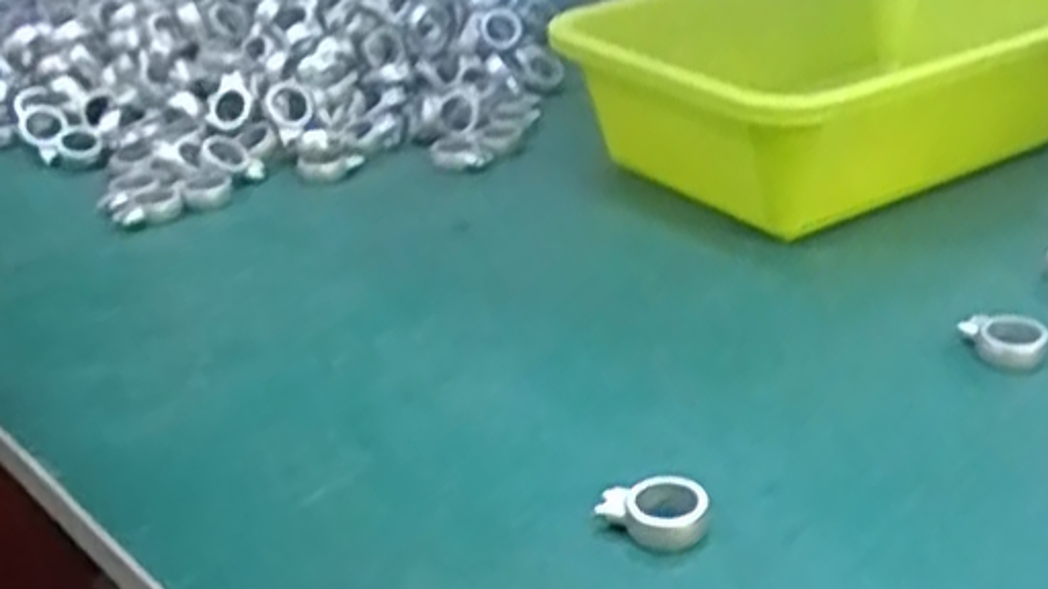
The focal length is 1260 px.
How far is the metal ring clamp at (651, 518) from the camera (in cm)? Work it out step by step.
Edge pixels: (593, 512), (708, 512)
Actual size ~ 3.6 cm
Size in the image = 708 - 593 = 115 px
Depth = focal length * actual size / size in the image = 1260 * 3.6 / 115 = 39.4 cm
